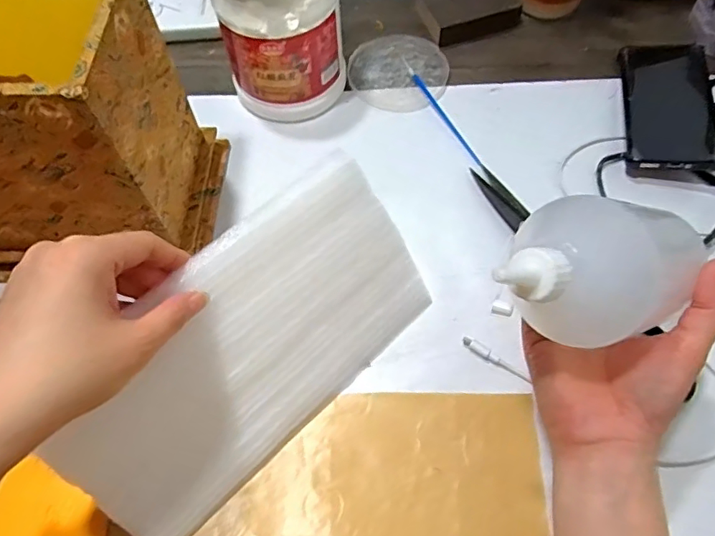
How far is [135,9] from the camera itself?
357mm

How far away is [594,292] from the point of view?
0.860 ft

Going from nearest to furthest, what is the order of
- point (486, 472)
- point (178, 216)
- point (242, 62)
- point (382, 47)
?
point (486, 472), point (178, 216), point (242, 62), point (382, 47)

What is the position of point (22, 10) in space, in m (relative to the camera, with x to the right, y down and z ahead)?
(-0.249, -0.191, 0.402)

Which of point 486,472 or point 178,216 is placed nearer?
point 486,472

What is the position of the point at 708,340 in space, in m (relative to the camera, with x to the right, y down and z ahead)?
(0.196, 0.041, 0.303)

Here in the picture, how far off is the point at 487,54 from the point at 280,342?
397mm

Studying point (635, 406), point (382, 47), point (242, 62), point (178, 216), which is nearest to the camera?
point (635, 406)

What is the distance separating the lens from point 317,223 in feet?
1.22

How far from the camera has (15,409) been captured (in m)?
0.23

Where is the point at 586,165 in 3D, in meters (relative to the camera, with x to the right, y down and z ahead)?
(0.211, -0.095, 0.500)

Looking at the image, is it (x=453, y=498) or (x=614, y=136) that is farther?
(x=614, y=136)

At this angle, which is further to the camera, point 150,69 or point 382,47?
point 382,47

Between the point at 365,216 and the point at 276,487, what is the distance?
20.2 centimetres

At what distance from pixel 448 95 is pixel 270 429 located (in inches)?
14.49

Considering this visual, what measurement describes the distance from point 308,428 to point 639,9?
0.57 meters

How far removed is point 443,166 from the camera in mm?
514

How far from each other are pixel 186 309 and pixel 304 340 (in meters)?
0.10

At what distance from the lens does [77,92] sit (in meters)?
0.29

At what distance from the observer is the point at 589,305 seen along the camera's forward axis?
264 mm

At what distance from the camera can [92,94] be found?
30.7 centimetres

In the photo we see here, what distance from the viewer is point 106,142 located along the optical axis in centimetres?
32.7
